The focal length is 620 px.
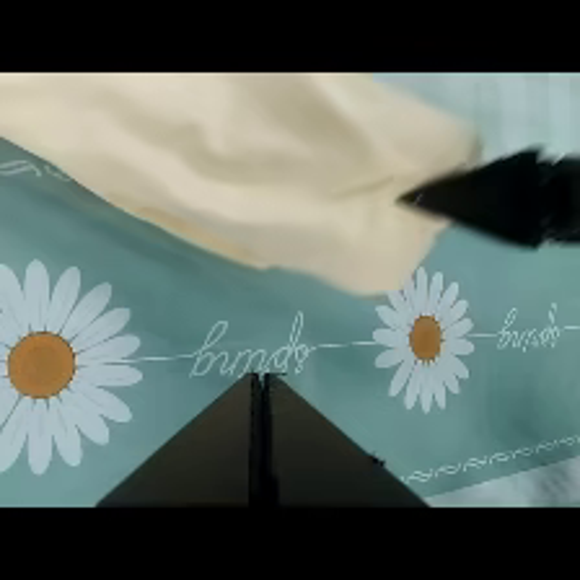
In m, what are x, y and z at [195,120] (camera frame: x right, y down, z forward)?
(-0.050, -0.121, 0.417)

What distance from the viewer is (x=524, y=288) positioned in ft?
1.97

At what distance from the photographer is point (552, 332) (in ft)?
2.04

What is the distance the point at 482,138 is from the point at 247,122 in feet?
0.84

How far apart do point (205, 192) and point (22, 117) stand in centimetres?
12.1

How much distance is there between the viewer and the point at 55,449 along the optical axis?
1.179 ft

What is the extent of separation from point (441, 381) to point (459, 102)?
0.25 meters

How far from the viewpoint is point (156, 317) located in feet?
1.30

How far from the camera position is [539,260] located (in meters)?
0.61

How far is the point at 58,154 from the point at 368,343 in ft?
0.88

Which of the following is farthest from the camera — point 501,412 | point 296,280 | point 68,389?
point 501,412

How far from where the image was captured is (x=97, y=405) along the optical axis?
37.3cm

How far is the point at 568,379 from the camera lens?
2.075 feet

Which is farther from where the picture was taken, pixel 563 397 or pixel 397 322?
pixel 563 397

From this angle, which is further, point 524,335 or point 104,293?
point 524,335

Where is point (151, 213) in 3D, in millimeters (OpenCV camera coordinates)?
(-76, -56, 398)

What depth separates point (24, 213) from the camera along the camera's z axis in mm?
357

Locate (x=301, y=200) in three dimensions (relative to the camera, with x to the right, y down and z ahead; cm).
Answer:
(2.3, -7.3, 45.8)

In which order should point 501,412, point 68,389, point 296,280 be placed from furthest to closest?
point 501,412
point 296,280
point 68,389

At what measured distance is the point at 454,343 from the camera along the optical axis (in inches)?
21.49

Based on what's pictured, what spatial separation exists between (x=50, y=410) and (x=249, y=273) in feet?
0.52

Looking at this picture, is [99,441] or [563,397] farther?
[563,397]

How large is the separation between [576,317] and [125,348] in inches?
18.92
